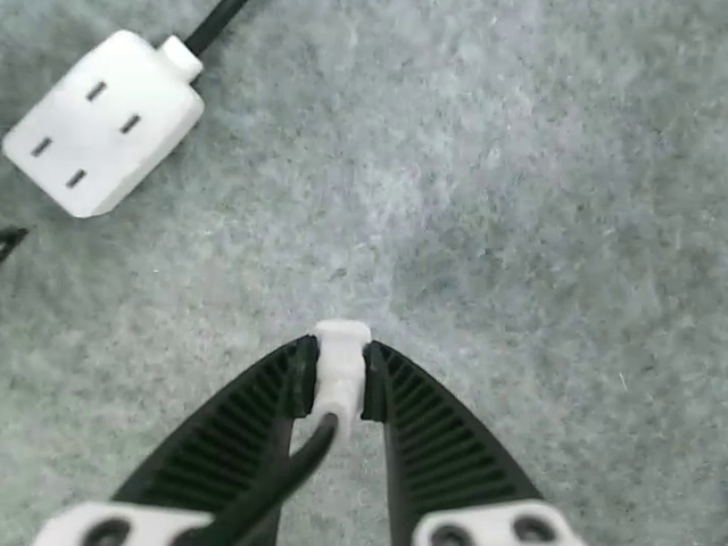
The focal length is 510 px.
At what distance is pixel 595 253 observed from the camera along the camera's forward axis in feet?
0.597

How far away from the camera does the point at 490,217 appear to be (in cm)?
17.6

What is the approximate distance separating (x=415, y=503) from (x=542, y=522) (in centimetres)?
2.0

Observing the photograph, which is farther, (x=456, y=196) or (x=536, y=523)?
(x=456, y=196)

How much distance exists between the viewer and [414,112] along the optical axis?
6.56 inches

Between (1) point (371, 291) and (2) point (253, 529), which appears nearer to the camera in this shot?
(2) point (253, 529)

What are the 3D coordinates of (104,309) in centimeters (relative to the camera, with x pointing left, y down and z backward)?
(9.1, 1.2, -17.4)

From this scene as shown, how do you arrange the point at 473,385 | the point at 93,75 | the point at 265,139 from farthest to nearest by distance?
the point at 473,385 > the point at 265,139 > the point at 93,75

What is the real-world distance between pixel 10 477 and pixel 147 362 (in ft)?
0.223

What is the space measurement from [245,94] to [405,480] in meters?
0.126

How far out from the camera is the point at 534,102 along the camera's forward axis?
0.555 ft

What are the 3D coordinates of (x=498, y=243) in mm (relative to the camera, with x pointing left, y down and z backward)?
(-43, -10, -178)

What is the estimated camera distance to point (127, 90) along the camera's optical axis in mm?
142

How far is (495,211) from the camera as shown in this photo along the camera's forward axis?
0.176m

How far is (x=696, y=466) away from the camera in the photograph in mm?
206

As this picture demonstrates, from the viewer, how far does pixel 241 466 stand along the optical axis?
3.45 inches

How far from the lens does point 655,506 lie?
20.9cm

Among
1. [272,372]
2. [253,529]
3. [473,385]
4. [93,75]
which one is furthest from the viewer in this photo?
[473,385]

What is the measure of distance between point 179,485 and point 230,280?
101 millimetres

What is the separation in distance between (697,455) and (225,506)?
0.655 feet

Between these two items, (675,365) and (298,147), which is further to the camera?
(675,365)

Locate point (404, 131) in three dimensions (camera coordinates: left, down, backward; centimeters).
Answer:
(-1.0, -4.6, -16.8)

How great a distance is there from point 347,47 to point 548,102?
68mm
